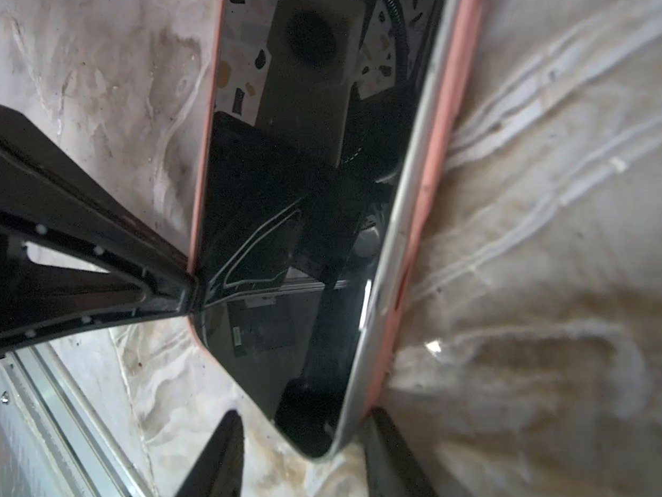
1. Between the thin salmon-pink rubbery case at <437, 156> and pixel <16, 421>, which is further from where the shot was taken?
Pixel <16, 421>
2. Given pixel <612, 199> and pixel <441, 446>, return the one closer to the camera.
Pixel <612, 199>
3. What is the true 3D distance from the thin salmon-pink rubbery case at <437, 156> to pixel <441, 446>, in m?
~0.065 m
